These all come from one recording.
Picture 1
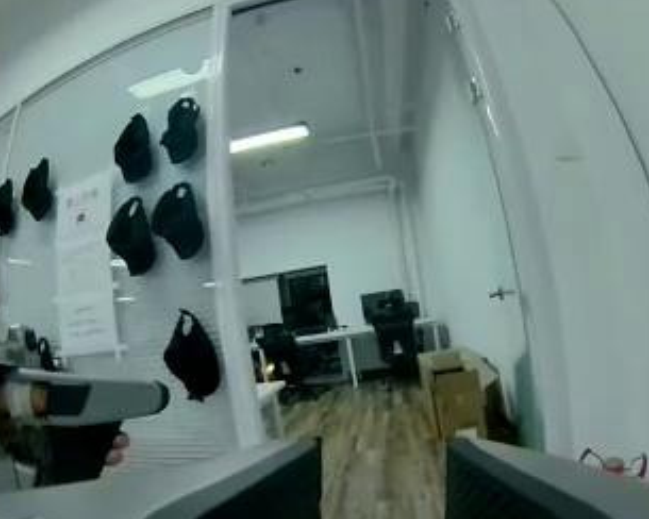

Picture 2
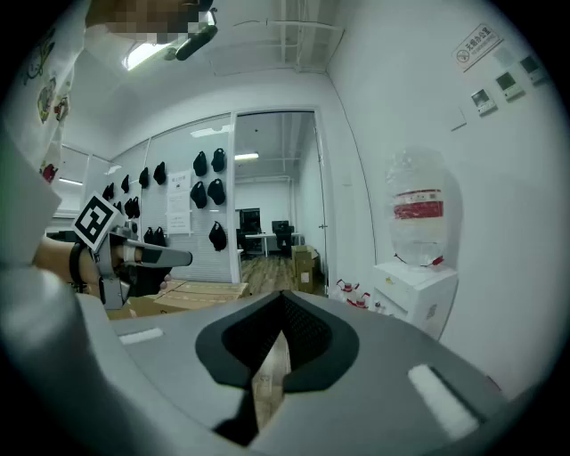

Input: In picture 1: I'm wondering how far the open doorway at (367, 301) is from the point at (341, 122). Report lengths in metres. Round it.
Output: 2.2 m
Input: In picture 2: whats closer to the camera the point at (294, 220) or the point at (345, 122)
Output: the point at (345, 122)
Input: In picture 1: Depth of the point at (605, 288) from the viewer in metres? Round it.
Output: 0.7 m
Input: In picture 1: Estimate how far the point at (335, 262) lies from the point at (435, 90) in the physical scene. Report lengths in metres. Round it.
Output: 2.4 m
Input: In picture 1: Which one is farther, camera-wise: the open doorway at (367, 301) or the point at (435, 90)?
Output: the open doorway at (367, 301)
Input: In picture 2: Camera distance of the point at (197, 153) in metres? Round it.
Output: 1.2 m
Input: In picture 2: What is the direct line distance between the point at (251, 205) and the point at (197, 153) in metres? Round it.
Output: 3.2 m
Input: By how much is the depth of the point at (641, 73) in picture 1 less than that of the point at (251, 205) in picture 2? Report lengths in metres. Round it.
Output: 3.9 m
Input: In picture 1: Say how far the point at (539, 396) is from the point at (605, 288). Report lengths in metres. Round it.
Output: 0.4 m
